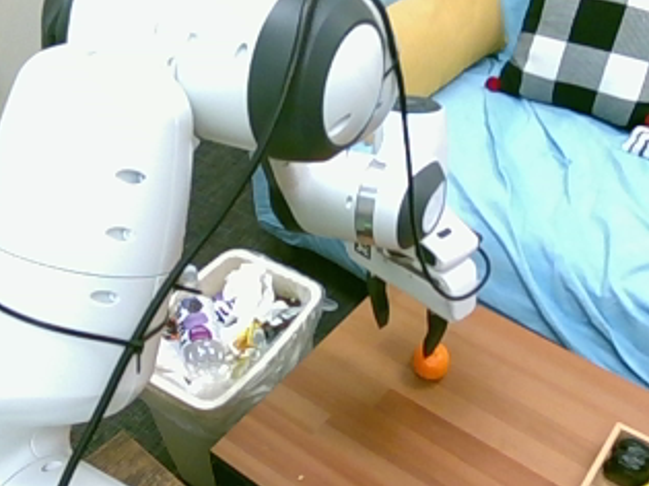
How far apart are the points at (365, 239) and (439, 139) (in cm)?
14.0
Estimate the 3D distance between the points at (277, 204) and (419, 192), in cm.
15.3
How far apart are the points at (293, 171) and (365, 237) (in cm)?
10.8
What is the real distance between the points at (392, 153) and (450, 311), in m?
0.221
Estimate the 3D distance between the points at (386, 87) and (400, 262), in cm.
40.6
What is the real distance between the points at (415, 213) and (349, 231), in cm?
7.5
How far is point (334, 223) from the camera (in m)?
0.864
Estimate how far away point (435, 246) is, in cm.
94.0
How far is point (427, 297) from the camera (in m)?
1.003
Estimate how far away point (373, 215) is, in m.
0.840
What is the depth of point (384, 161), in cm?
85.0
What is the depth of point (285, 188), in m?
0.844
